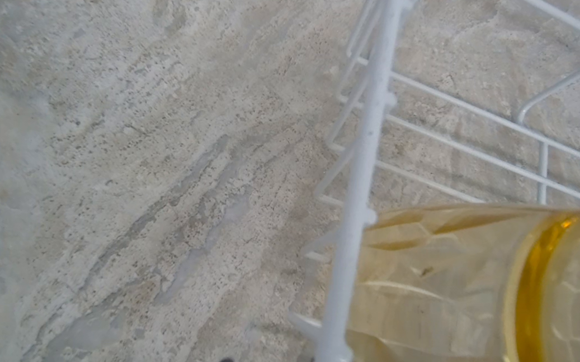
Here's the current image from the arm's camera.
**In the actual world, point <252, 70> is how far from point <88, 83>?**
8.3 centimetres

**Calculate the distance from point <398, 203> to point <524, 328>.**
13.3 centimetres

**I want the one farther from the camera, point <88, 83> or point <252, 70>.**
point <252, 70>

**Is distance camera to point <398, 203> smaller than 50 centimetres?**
yep

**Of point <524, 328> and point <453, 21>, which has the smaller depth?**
point <524, 328>

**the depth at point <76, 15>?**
17.8 centimetres

